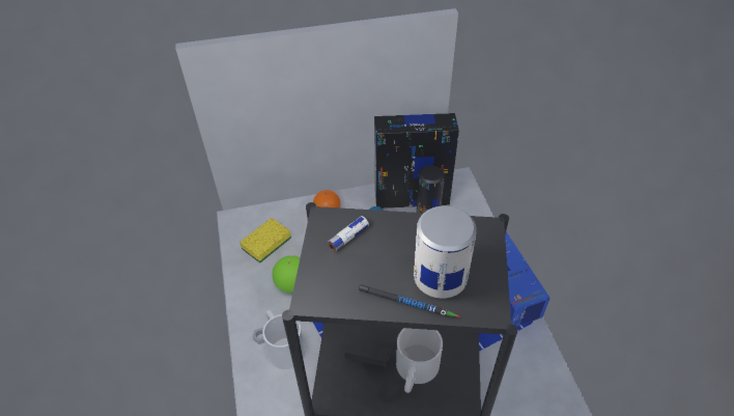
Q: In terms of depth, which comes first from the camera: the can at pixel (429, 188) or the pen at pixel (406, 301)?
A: The pen
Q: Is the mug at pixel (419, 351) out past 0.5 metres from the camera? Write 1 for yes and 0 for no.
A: 1
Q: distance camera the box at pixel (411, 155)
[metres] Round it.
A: 1.2 metres
